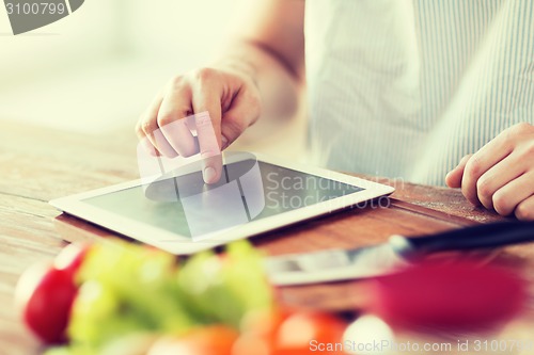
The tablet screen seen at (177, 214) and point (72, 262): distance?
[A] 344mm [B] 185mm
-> B
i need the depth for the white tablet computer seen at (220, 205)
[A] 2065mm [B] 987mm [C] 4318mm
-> B
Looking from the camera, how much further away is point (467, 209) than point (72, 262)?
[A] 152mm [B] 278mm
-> B
